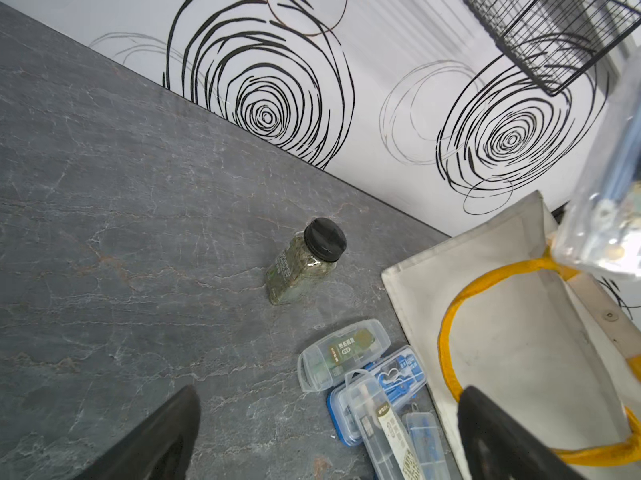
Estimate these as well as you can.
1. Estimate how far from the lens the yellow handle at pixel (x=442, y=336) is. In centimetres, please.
34.7 centimetres
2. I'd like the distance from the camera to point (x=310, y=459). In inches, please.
9.5 inches
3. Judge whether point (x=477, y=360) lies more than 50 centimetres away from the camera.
No
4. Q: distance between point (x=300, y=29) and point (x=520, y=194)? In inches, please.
24.6 inches
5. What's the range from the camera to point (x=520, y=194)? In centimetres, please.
66.6 centimetres
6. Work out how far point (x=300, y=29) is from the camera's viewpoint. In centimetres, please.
41.1 centimetres
